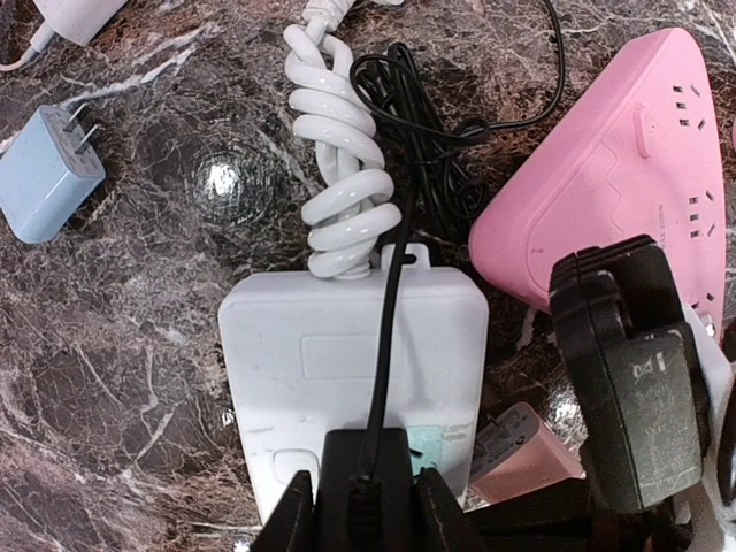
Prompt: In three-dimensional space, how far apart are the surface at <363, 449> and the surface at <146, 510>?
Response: 0.173 m.

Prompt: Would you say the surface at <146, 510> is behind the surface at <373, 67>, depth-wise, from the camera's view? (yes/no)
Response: Yes.

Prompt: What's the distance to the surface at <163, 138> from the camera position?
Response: 0.139 m.

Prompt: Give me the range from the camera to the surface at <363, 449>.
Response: 0.097 m.

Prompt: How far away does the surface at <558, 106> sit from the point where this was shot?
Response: 0.135 m.

